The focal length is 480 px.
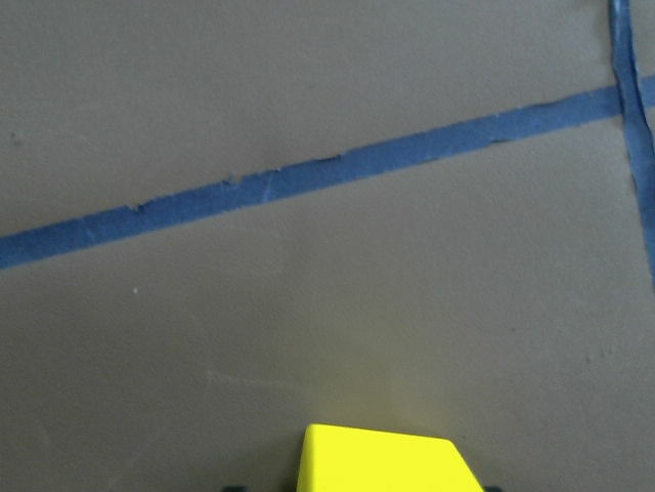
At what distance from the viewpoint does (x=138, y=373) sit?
15.4cm

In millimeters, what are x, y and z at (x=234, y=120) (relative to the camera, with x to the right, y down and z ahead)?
(-29, -41, 150)

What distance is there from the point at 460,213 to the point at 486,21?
0.204ft

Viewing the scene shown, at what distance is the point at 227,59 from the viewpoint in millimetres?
149

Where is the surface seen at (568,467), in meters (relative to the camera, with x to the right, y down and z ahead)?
(0.084, 0.076, 0.165)

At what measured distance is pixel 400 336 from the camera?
0.519 ft

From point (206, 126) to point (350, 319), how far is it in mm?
77

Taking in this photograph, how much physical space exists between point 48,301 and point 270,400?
7.8cm

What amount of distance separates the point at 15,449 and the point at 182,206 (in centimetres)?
9.6

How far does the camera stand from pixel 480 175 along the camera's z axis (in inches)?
6.15

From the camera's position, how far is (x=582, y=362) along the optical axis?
0.534 ft

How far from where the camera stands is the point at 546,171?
15.7 centimetres

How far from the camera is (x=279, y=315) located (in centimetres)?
15.6

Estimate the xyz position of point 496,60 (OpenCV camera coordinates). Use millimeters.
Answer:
(55, -61, 154)

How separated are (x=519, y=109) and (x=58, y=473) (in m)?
0.19

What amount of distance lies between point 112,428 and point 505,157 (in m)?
0.16

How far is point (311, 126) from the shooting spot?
0.499 feet

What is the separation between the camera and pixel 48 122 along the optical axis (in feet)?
0.48
